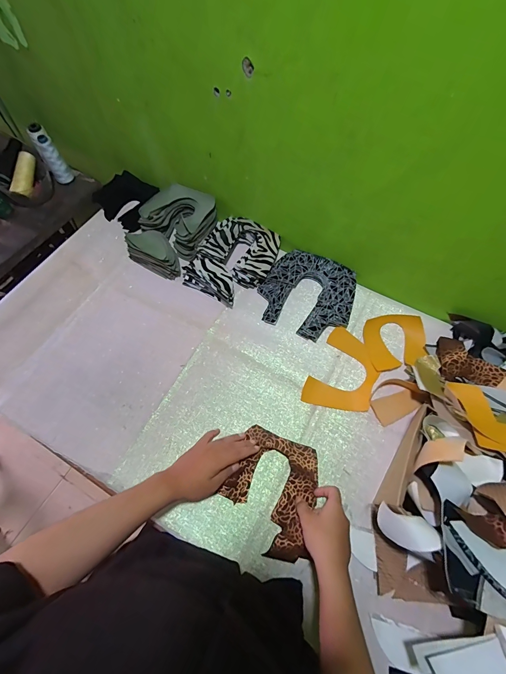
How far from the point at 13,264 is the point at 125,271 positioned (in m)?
0.296

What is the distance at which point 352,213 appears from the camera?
583 millimetres

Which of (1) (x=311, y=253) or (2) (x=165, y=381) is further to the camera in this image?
(1) (x=311, y=253)

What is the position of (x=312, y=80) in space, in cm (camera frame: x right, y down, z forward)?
(8.3, -35.8, 43.7)

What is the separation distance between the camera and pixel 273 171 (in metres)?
0.605

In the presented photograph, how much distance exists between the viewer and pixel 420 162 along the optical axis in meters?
0.451

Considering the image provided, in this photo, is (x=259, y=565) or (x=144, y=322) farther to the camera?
(x=144, y=322)

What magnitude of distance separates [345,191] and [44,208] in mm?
762

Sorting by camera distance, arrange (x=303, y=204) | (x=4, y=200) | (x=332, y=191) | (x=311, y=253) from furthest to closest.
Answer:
1. (x=4, y=200)
2. (x=311, y=253)
3. (x=303, y=204)
4. (x=332, y=191)

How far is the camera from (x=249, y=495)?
51.9cm

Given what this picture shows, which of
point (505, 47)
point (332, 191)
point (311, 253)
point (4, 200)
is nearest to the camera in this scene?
point (505, 47)

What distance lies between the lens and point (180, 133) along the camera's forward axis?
0.635 metres

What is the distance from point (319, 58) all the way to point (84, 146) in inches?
29.63

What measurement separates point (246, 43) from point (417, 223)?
14.62 inches

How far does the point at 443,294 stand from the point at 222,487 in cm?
54.6

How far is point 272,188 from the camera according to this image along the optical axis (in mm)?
636

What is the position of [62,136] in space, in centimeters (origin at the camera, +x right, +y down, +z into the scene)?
(-54.8, -57.8, 90.1)

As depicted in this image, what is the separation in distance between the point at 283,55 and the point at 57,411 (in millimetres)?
680

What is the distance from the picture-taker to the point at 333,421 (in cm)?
57.2

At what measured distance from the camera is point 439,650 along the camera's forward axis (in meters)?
0.374

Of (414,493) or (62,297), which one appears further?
(62,297)

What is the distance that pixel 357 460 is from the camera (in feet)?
1.789

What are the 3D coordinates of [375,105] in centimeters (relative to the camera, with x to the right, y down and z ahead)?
(16.6, -31.6, 42.6)
